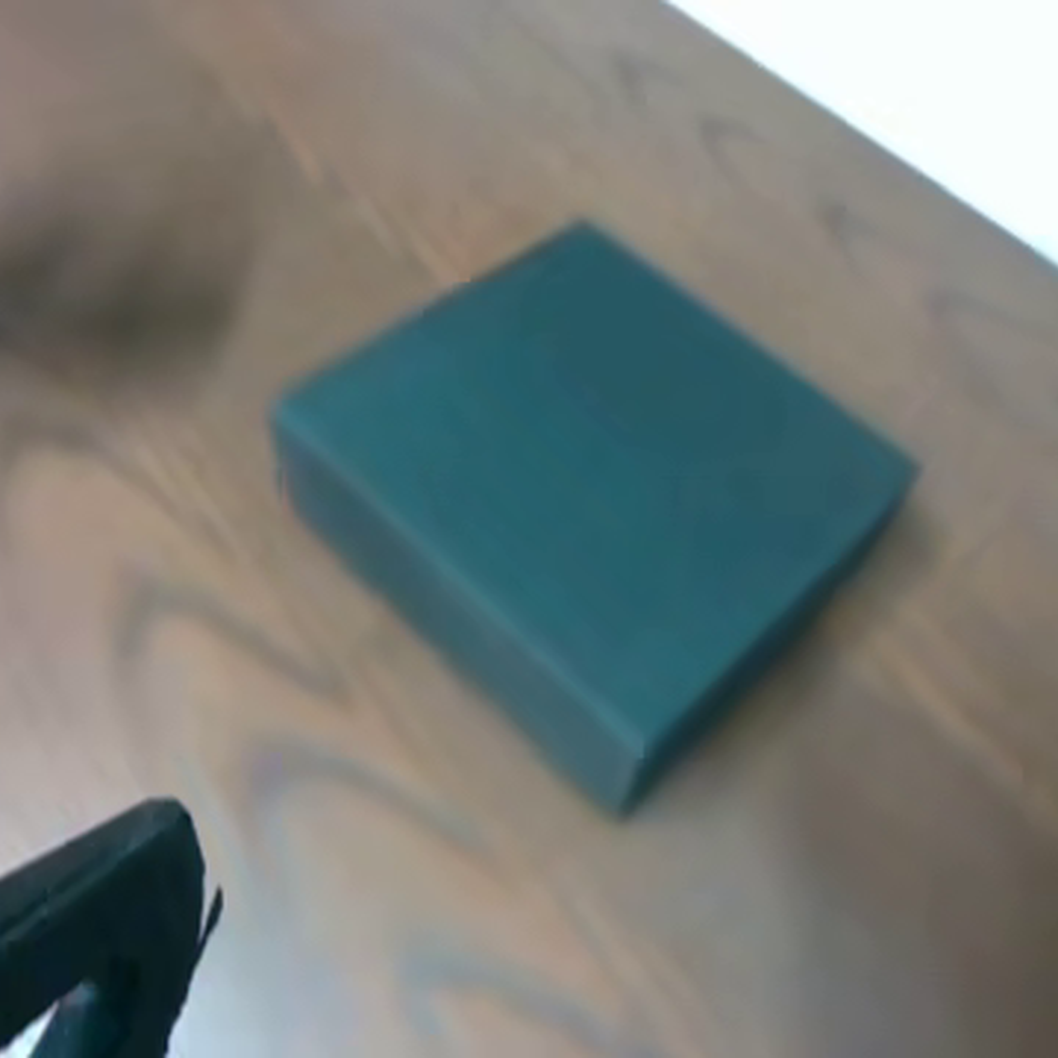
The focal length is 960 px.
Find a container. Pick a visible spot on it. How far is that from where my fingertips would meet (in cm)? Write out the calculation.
Where the fingertips would meet: pixel (647, 873), depth ≈ 9.5 cm
Container: pixel (603, 501), depth ≈ 36.5 cm
Ahead = object depth - fingertip depth = 36.5 - 9.5 = 27.0 cm
Right of the fingertips ≈ -1.7 cm
Down from the fingertips ≈ -4.3 cm
Straight-line distance = √(ahead² + right² + down²) = √(27.0² + (-1.7)² + (-4.3)²) = 27.4 cm
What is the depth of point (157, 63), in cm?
60.2
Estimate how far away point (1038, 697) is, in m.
0.445
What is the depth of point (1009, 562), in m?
0.487
